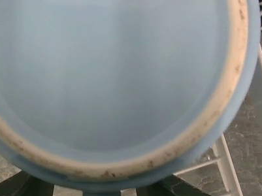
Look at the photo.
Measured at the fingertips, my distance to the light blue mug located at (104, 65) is 8 cm.
